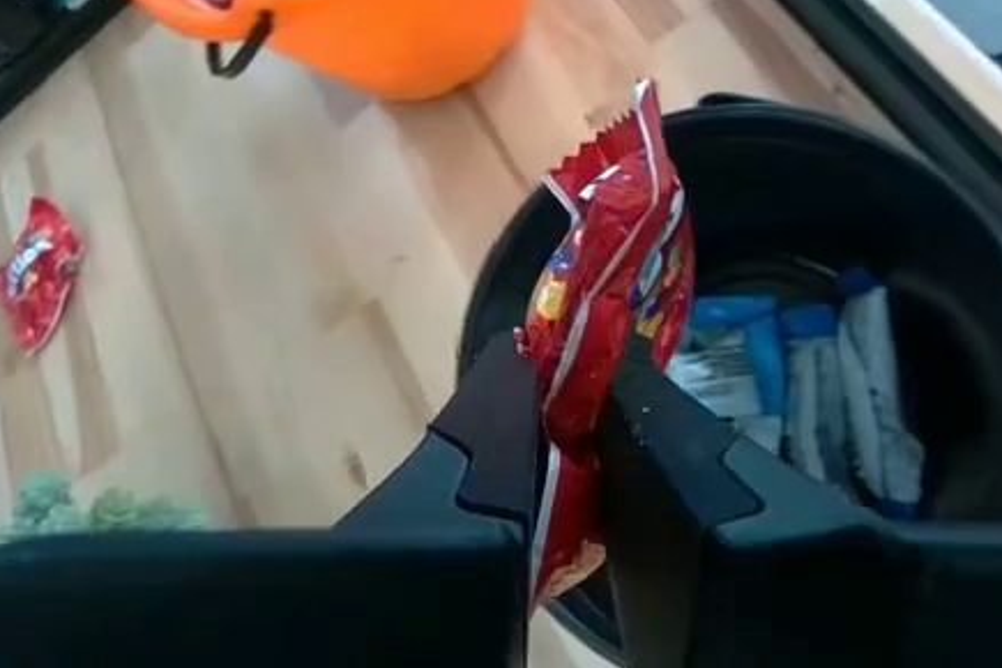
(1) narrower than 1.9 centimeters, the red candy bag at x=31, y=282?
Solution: no
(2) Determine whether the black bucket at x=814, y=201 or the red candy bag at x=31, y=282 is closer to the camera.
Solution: the black bucket
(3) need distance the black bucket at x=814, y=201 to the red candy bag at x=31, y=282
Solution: ~0.443 meters
